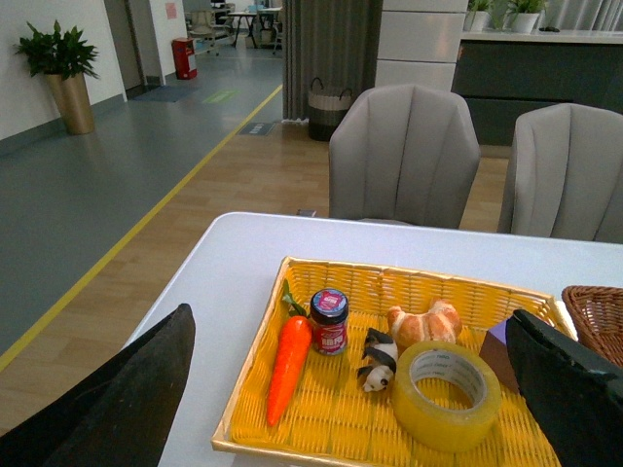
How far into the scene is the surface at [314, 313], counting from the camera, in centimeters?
46.7 cm
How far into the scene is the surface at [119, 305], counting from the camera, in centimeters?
165.9 cm
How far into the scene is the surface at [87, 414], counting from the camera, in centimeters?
6.3 cm
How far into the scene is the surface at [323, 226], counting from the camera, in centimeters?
83.1 cm
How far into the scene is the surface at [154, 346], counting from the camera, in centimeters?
8.1 cm
